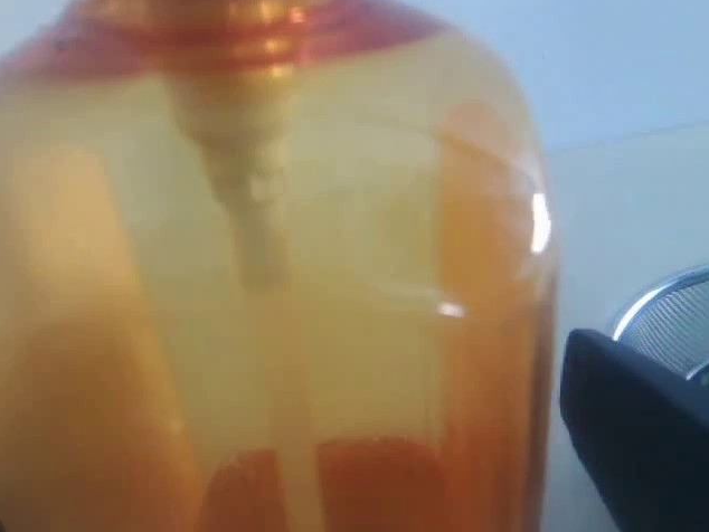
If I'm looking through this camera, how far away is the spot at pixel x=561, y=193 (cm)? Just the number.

50

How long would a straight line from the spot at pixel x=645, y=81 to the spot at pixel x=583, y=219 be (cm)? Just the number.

20

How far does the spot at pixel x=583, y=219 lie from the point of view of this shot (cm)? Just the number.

45

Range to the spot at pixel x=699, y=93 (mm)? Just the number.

569

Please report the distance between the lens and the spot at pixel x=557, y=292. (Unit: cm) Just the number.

37

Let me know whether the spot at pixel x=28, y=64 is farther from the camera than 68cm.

no

